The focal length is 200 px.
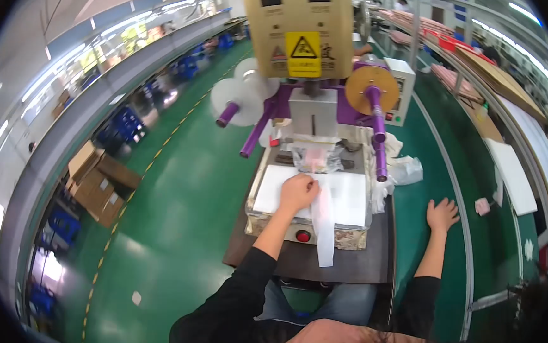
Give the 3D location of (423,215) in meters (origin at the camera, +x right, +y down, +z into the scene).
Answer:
(0.483, 0.151, 0.485)

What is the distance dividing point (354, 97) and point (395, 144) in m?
0.381

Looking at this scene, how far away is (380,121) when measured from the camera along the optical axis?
346 mm

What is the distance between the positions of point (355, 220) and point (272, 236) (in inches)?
9.39

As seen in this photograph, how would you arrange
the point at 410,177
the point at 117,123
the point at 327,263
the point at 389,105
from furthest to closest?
the point at 117,123, the point at 410,177, the point at 327,263, the point at 389,105

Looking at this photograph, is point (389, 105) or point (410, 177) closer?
point (389, 105)

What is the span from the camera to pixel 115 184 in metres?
1.557

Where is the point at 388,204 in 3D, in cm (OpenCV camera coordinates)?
(40.8, 12.3, 60.3)

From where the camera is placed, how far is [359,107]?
462 millimetres

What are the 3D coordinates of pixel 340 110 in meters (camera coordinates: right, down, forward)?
(0.211, -0.192, 0.572)

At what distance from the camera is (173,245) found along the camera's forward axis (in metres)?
2.229

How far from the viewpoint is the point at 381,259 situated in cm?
50.2

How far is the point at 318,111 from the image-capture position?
474 millimetres

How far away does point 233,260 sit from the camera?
0.575m

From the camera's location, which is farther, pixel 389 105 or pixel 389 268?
pixel 389 268

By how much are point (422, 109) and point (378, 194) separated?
0.657m

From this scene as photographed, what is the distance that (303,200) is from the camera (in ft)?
1.765

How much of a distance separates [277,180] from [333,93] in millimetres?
327

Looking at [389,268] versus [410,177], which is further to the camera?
[410,177]

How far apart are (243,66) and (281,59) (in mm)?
296

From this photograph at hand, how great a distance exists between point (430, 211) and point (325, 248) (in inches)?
14.96

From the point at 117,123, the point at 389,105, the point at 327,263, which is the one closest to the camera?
the point at 389,105

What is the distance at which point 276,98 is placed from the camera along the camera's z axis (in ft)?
2.007
